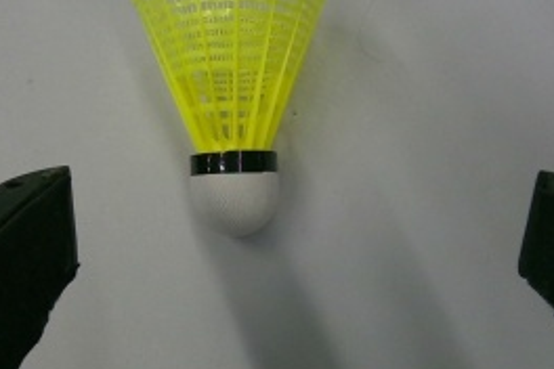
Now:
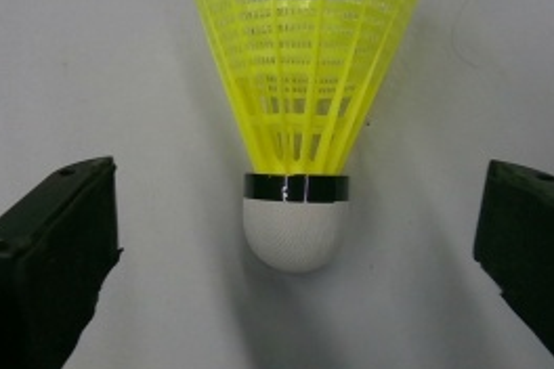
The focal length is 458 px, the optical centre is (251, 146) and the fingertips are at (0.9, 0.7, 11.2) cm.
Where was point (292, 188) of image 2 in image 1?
[228, 161]
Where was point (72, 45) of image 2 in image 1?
[35, 65]
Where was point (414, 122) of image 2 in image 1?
[332, 110]
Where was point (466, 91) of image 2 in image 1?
[374, 81]
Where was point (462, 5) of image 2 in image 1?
[365, 11]
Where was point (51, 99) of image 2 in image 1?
[18, 114]
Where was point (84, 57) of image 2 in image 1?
[47, 75]
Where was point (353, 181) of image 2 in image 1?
[281, 157]
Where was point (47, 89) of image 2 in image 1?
[14, 105]
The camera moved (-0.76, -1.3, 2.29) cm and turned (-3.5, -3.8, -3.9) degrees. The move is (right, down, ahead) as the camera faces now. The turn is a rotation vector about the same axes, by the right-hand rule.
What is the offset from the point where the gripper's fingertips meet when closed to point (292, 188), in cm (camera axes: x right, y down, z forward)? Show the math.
Match in image 1: (228, 161)
Lens distortion: small
With the camera's turn undone = (228, 161) rotated by (3.5, 3.8, 3.9) degrees = (258, 132)
Shift in y = 132 − 188 = -56 px
Pixels from centre = 132 − 146 = -14 px
Depth = (focal length × move down − pixels from centre × move ahead) ÷ shift = (458 × (-1.3) − (-14) × 2.29) ÷ (-56) = (-595.4 − (-32.06)) ÷ (-56) = -563.34 ÷ (-56) = 10.1 cm
Right of the camera = (x − centre x) × depth ÷ focal length = (292 − 251) × 10.1 ÷ 458 = 0.9 cm
Down from the camera = (y − centre y) × depth ÷ focal length = (188 − 146) × 10.1 ÷ 458 = 0.9 cm
Offset = (right, down, depth) − fingertips = (0.9, 0.9, 10.1) − (0.9, 0.7, 11.2) = (0.0, 0.2, -1.1) cm
Between the fingers? yes
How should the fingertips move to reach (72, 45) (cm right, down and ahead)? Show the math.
Match in image 1: (35, 65)
Lens distortion: small
With the camera's turn undone = (35, 65) rotated by (3.5, 3.8, 3.9) degrees = (75, 25)
Shift in y = 25 − 45 = -20 px
Pixels from centre = 25 − 146 = -121 px
Depth = (focal length × move down − pixels from centre × move ahead) ÷ shift = (458 × (-1.3) − (-121) × 2.29) ÷ (-20) = (-595.4 − (-277.09)) ÷ (-20) = -318.31 ÷ (-20) = 15.9 cm
Right of the camera = (x − centre x) × depth ÷ focal length = (72 − 251) × 15.9 ÷ 458 = -6.2 cm
Down from the camera = (y − centre y) × depth ÷ focal length = (45 − 146) × 15.9 ÷ 458 = -3.5 cm
Offset = (right, down, depth) − fingertips = (-6.2, -3.5, 15.9) − (0.9, 0.7, 11.2) = (-7.1, -4.2, 4.7) cm
Between the fingers? no
